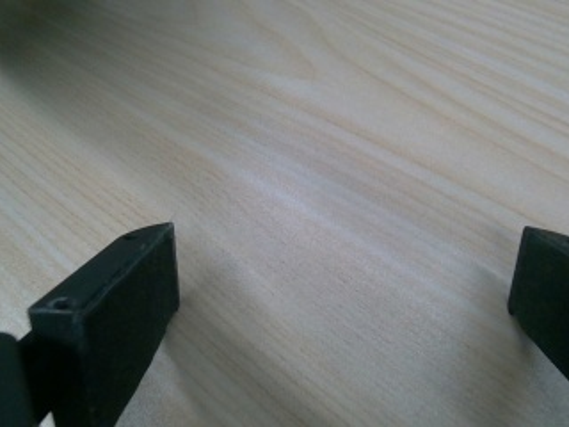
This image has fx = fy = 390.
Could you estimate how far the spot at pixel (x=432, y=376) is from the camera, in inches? About 4 inches from the camera.
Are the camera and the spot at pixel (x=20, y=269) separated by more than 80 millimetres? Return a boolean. true
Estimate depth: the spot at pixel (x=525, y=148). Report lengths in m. The spot at pixel (x=525, y=148) sits about 0.12 metres away.
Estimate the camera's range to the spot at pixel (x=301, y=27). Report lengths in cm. Looks like 15 centimetres.
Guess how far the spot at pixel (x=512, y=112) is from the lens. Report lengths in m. 0.13 metres, roughly.
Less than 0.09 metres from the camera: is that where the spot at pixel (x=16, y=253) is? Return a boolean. false
